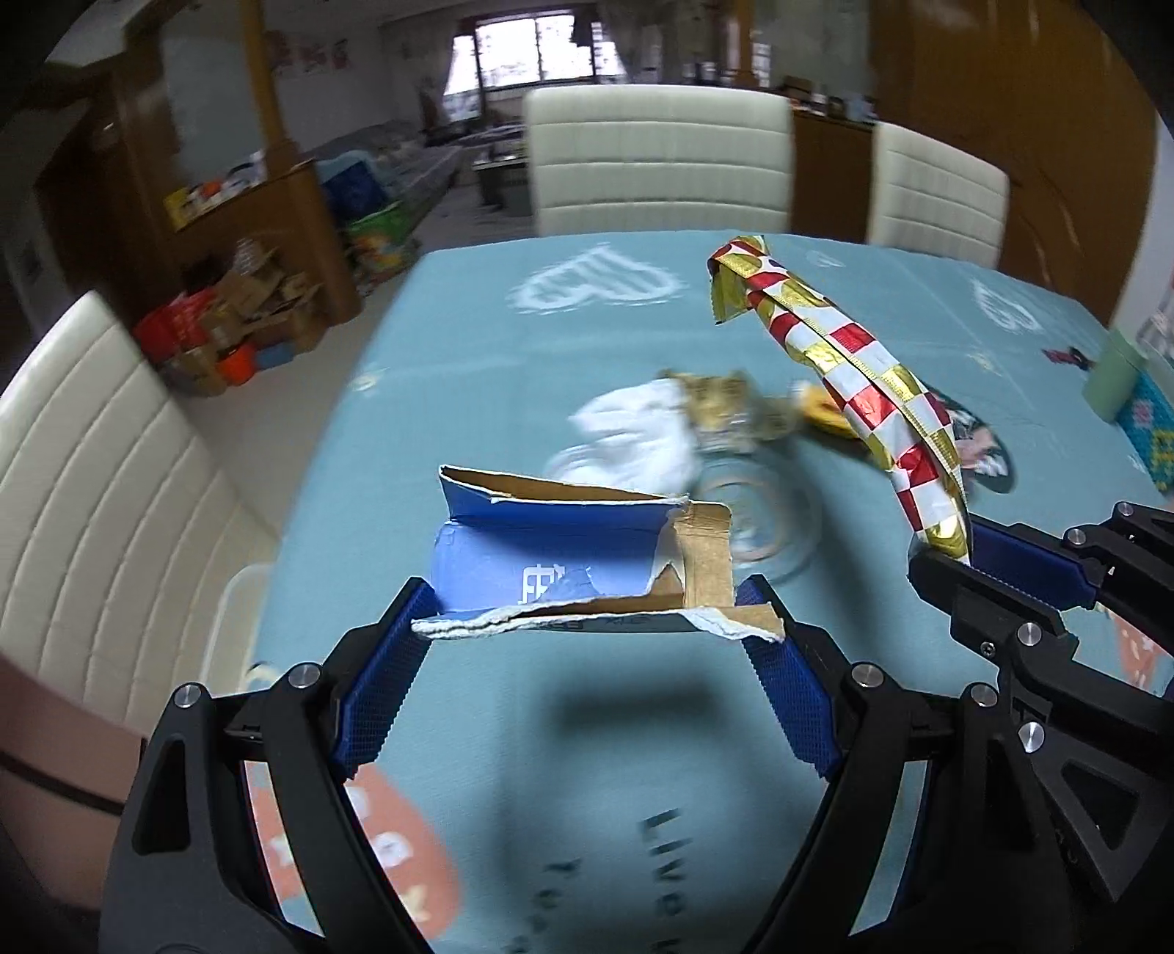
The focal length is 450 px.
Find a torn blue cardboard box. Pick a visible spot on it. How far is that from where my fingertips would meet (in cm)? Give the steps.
Where the fingertips would meet: pixel (584, 588), depth ≈ 13.1 cm
Torn blue cardboard box: pixel (527, 551), depth ≈ 12.0 cm
Ahead = object depth - fingertip depth = 12.0 - 13.1 = -1.1 cm
Right of the fingertips ≈ -1.5 cm
Down from the fingertips ≈ -1.3 cm
Total distance = √(ahead² + right² + down²) = √((-1.1)² + (-1.5)² + (-1.3)²) = 2.3 cm
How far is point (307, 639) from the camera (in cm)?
20.3
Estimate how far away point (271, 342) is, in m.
1.766
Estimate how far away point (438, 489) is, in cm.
26.6
